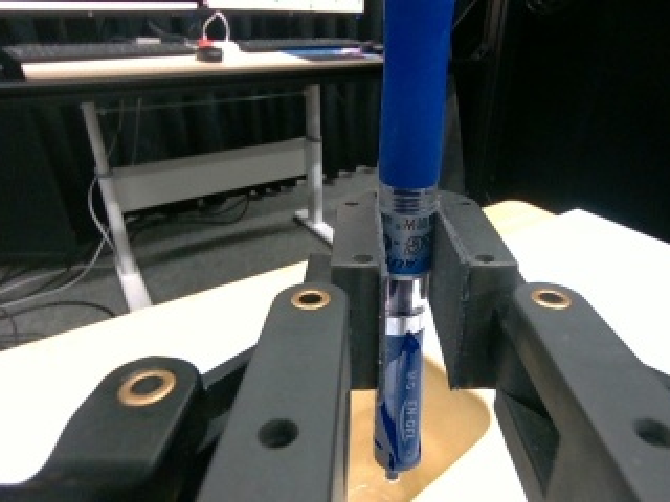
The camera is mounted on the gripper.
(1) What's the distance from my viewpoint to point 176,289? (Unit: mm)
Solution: approximately 1602 millimetres
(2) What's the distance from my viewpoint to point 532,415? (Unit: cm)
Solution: approximately 7.2 centimetres
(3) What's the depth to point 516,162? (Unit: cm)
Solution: approximately 136.0 centimetres
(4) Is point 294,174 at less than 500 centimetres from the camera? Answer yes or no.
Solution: yes
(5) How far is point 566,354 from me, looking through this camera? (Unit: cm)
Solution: approximately 6.1 centimetres
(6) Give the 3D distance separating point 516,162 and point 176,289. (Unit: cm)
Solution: approximately 119.3 centimetres
